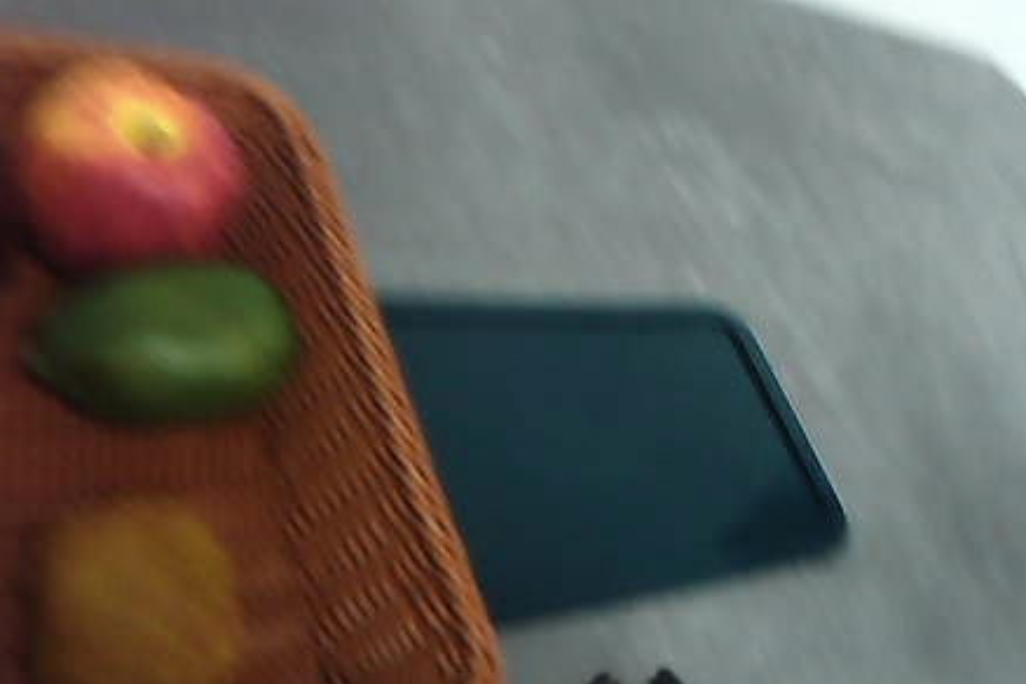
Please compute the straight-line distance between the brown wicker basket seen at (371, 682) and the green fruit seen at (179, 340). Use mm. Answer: 126
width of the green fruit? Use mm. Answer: 50
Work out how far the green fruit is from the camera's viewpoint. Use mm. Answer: 341
